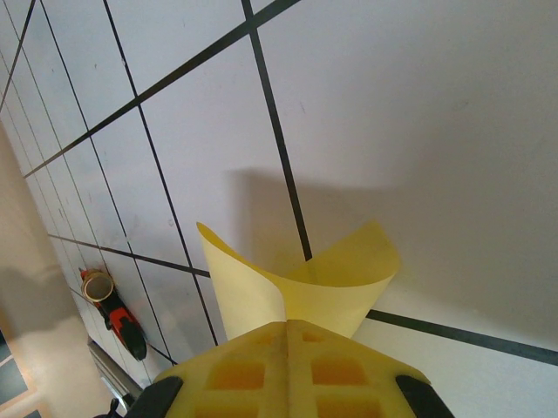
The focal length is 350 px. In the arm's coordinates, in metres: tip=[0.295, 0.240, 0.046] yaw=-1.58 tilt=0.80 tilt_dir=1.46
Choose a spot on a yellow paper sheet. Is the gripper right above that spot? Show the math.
Yellow paper sheet: at (334, 289)
Going straight down, the gripper lands at: (323, 312)
Offset right in the picture: about 0.003 m
Offset up in the picture: about 0.009 m
Picture right, in the arm's axes = (cos(yaw), sin(yaw)) = (cos(-1.58), sin(-1.58)) = (-0.009, -1.000)
Picture up, in the arm's axes = (-sin(yaw), cos(yaw)) = (1.000, -0.009)
Move = offset right * picture right + offset up * picture up = 0.003 * (-0.009, -1.000) + 0.009 * (1.000, -0.009) = (0.009, -0.003) m
Goal = tip + move = (0.295, 0.240) + (0.009, -0.003) = (0.304, 0.237) m
Distance to move = sqrt(0.009^2 + (-0.003)^2) = 0.009 m
Lined up (within 0.02 m)? 0.009 < 0.02, so yes
